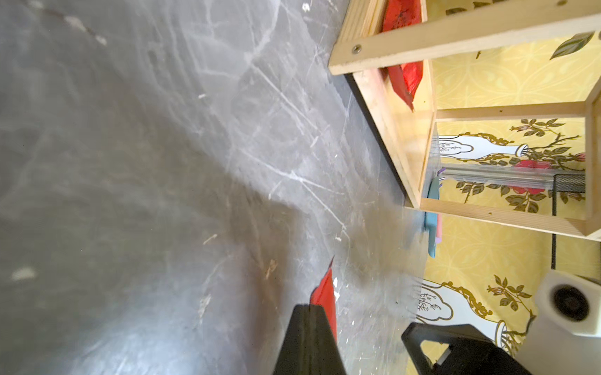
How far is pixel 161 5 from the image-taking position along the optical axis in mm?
82

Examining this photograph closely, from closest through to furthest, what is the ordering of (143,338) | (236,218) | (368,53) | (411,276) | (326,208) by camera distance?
(143,338) < (236,218) < (368,53) < (326,208) < (411,276)

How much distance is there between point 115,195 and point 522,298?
2.952ft

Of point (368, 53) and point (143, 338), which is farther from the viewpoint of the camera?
point (368, 53)

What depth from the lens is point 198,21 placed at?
9.3 cm

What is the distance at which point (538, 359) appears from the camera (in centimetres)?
16.7

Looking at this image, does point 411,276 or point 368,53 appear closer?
point 368,53

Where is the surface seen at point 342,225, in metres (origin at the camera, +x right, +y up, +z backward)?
(0.039, -0.033, -0.215)

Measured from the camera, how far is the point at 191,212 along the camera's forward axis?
100 mm

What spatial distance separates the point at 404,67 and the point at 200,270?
0.580 feet

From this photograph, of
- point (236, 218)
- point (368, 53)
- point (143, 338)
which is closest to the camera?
point (143, 338)

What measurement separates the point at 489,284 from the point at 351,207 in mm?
707

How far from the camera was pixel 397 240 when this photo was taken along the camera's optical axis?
1.288 ft

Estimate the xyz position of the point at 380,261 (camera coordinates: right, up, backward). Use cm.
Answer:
(11.1, -9.6, -32.3)

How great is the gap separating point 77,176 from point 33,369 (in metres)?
0.052

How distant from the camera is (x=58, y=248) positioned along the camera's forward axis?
0.069 metres

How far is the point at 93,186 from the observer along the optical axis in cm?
7.4

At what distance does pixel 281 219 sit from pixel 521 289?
2.690 feet

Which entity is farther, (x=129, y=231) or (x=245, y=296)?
(x=245, y=296)

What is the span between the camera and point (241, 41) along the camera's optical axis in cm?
10.9

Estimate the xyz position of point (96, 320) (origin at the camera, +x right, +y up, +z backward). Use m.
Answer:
(-0.067, -0.041, -0.078)

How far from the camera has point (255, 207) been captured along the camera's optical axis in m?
0.128

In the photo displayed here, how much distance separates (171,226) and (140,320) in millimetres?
34
